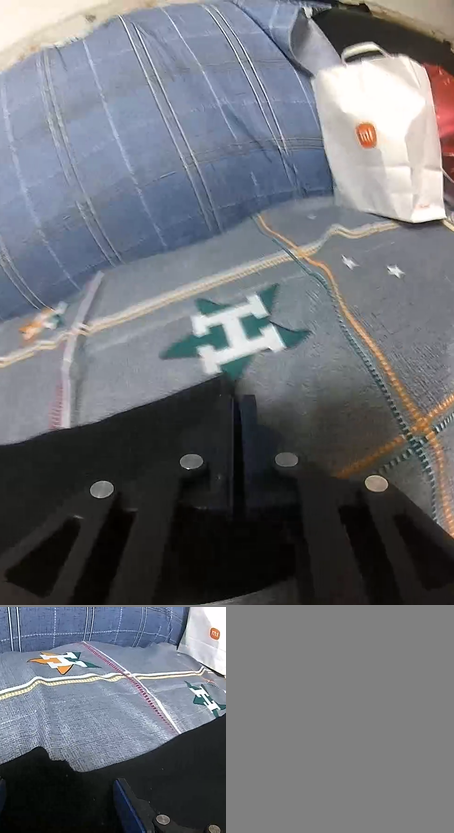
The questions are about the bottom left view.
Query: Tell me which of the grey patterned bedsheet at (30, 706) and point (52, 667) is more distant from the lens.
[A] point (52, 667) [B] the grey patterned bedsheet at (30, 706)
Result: A
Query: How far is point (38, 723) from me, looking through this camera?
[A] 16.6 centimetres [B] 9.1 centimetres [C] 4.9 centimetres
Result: A
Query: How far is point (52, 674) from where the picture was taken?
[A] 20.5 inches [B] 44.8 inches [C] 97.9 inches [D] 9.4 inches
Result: D
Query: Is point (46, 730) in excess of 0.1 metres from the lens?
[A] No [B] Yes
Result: B
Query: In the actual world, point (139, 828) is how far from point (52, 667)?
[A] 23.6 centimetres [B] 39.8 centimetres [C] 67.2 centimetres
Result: A
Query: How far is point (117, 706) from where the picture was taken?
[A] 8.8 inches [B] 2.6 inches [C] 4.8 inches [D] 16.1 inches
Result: A
